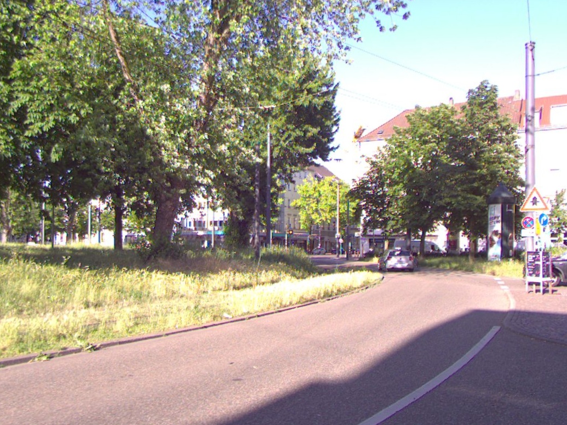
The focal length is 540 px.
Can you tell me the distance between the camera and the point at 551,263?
21918mm

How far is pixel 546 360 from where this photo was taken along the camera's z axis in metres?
7.13

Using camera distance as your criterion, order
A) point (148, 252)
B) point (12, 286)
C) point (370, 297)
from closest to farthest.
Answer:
point (12, 286) → point (370, 297) → point (148, 252)

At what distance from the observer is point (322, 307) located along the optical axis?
12.4 meters

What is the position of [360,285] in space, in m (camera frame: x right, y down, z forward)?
(2.72, 2.51, 19.74)

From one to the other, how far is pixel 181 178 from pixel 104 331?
1348 cm

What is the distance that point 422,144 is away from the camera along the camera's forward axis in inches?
1844

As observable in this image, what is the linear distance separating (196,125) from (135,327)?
42.6 ft

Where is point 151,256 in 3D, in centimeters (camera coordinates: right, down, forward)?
(-454, 145, 1805)

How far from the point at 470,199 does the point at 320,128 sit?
1401 cm

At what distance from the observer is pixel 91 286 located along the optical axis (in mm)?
13127

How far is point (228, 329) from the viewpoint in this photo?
895 cm

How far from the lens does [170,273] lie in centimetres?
1663

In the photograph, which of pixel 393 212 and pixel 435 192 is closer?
pixel 435 192

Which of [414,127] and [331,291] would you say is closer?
[331,291]

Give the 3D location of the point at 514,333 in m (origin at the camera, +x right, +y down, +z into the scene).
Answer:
(3.71, 1.91, 9.22)

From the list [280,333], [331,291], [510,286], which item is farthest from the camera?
[510,286]

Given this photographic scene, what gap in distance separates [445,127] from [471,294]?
27061mm

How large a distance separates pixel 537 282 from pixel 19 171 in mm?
20269

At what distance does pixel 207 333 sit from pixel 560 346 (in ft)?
17.1

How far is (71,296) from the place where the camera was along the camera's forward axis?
39.2 ft

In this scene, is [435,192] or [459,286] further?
[435,192]

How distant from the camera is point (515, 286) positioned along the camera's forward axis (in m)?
18.2
